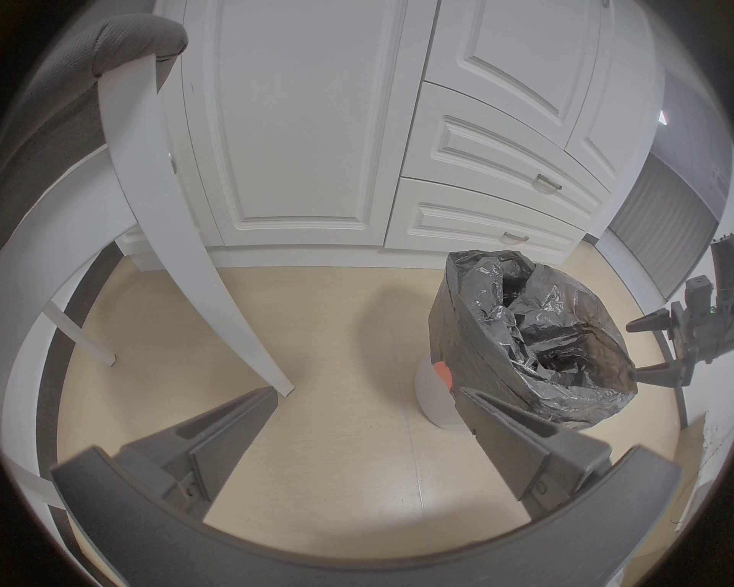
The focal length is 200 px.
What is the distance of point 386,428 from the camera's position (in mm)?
310

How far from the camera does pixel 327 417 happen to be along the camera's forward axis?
31.2 centimetres

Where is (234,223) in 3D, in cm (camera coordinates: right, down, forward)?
(-29.8, -16.0, 38.2)

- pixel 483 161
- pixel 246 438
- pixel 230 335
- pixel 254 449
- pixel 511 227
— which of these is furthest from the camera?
pixel 511 227

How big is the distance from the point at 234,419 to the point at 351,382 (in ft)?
1.060

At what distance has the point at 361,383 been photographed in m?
0.358

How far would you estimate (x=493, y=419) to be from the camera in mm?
62

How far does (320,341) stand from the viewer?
0.402 meters

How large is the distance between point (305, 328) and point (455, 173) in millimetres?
457

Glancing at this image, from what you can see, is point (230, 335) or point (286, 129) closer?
point (230, 335)

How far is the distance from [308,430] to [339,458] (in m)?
0.072

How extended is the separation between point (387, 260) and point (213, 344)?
475mm

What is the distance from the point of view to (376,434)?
0.302 metres

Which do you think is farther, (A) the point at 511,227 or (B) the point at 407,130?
(A) the point at 511,227

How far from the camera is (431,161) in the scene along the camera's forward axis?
33.0 centimetres

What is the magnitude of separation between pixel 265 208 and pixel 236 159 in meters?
0.115

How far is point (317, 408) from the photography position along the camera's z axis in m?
0.319

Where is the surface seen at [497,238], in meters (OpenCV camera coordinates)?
(0.380, -0.162, 0.497)

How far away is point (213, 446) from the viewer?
0.143ft

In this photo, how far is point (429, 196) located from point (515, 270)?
0.250 m

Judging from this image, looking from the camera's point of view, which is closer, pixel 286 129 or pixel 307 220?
pixel 286 129

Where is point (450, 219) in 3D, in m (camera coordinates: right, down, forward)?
(0.201, -0.180, 0.438)

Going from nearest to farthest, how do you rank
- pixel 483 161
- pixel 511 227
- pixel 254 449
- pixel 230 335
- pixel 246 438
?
pixel 246 438
pixel 230 335
pixel 254 449
pixel 483 161
pixel 511 227
